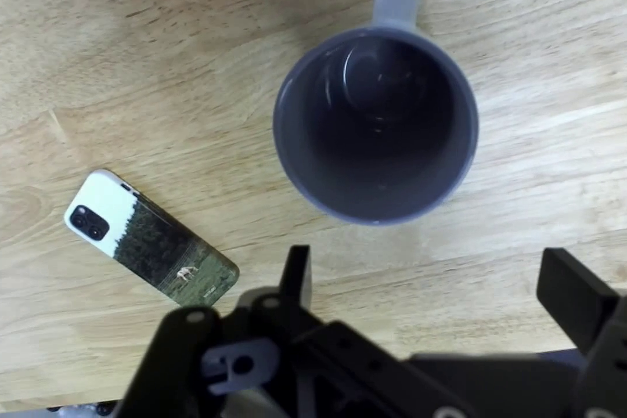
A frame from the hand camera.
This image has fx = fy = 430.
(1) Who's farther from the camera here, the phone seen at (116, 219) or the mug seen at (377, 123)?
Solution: The phone
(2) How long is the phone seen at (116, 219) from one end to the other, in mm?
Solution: About 149 mm
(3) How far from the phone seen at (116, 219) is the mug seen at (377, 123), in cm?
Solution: About 23.8 cm
